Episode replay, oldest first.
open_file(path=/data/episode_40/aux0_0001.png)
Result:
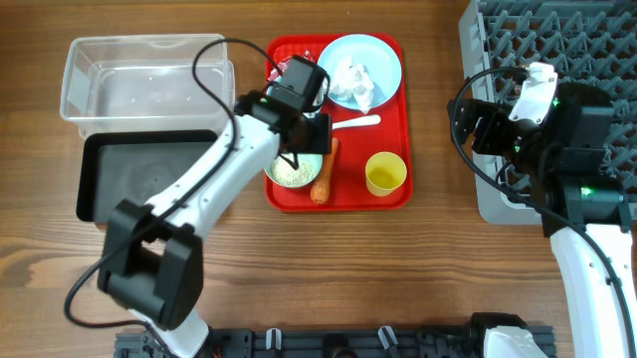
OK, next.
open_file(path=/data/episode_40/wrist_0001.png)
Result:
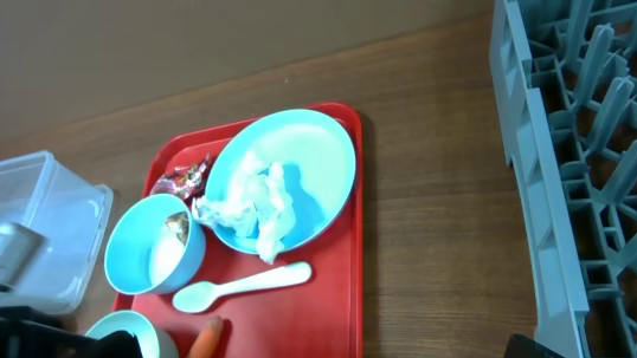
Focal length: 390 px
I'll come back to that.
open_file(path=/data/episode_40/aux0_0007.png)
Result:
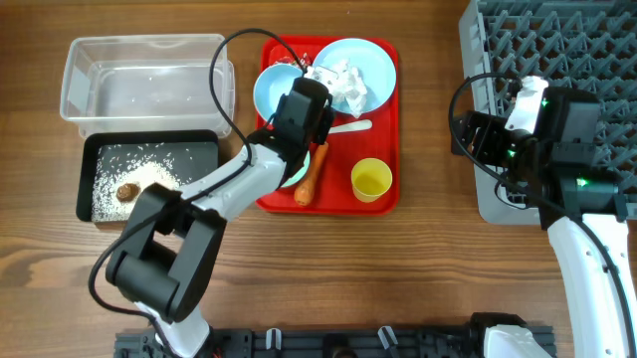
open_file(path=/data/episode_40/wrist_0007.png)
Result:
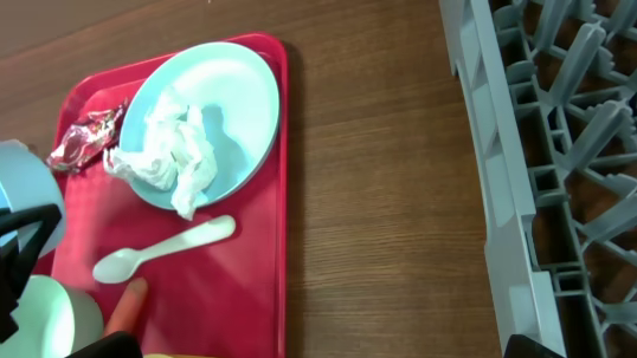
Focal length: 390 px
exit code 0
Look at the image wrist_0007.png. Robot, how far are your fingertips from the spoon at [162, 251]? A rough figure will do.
12 in

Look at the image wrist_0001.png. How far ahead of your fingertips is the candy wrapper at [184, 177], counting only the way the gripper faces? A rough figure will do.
16 in

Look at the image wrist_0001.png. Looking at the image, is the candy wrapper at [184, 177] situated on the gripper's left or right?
left

